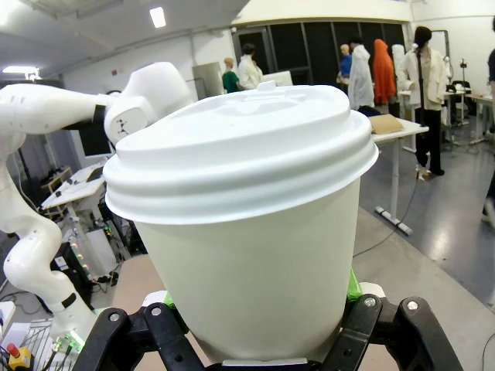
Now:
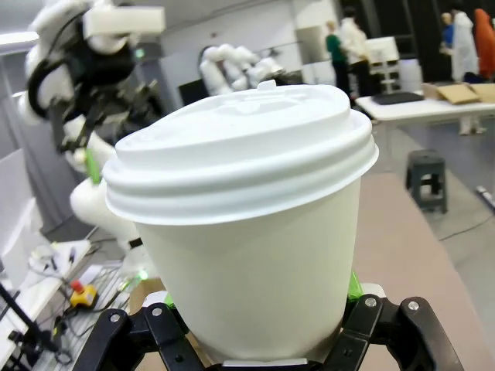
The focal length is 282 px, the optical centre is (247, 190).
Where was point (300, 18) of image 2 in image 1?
[199, 56]
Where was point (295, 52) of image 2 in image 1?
[193, 90]
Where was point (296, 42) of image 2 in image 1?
[194, 79]
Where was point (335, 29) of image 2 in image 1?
[233, 66]
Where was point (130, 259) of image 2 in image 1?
[59, 320]
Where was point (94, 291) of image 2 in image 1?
[29, 352]
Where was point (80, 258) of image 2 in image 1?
[8, 320]
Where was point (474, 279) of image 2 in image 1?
[385, 292]
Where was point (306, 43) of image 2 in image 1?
[204, 80]
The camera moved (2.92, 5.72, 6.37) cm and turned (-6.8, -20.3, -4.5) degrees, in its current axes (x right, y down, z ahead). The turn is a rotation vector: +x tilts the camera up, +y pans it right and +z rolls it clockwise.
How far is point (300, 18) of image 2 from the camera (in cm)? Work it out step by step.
Match in image 1: (199, 56)
Lens distortion: too large to triangulate
Depth ≈ 519.4 cm
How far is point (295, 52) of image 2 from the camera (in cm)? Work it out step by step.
Match in image 1: (193, 90)
Lens distortion: too large to triangulate
Depth ≈ 549.9 cm
